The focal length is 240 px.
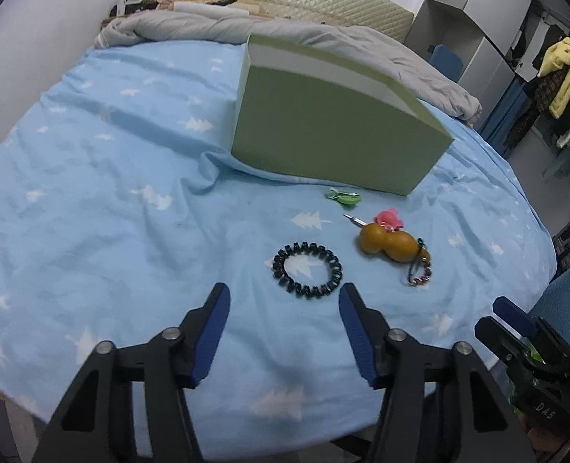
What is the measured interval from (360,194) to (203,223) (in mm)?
175

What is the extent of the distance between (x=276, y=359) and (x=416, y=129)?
0.247 metres

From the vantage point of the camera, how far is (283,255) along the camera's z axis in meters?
0.190

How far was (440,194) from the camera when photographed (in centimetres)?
32.0

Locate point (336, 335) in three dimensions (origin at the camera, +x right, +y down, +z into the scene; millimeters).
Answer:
(38, 76, 162)

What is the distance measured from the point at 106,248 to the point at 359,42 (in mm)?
1356

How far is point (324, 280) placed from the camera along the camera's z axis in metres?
0.188

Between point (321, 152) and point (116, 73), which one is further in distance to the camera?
point (116, 73)

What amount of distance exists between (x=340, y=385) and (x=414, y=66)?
1267mm

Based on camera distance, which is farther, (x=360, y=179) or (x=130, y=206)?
(x=360, y=179)

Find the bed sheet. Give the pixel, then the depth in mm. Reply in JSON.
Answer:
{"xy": [91, 165], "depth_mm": 185}

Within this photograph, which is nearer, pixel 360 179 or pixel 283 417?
pixel 283 417

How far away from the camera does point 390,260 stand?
214 millimetres

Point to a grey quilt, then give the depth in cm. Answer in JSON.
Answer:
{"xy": [248, 28], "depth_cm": 50.8}

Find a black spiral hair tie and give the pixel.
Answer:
[307,269]

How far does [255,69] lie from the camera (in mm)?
150

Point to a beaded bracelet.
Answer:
[419, 272]

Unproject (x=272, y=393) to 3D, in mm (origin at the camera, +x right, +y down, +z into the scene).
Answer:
(-8, 106, 131)

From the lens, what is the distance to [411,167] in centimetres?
25.2

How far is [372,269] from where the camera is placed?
20.4 cm

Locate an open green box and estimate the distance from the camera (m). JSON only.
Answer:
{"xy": [326, 134], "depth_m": 0.210}

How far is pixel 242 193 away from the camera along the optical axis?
0.718 ft

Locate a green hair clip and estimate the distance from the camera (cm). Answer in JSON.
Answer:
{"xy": [343, 197], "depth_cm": 23.9}
